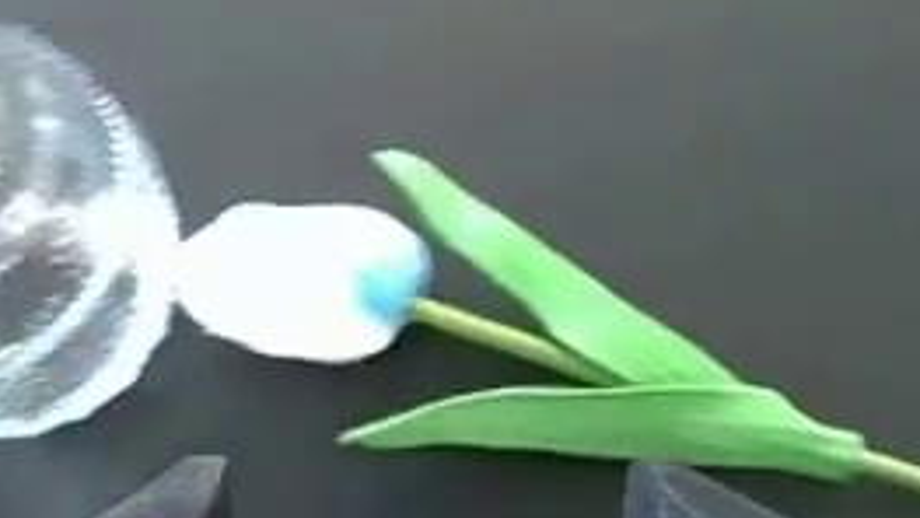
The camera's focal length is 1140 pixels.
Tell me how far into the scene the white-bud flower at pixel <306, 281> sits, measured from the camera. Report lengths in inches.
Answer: 9.0 in
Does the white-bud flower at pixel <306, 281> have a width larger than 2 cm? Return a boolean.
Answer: true
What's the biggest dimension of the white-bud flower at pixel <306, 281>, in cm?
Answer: 5.1 cm
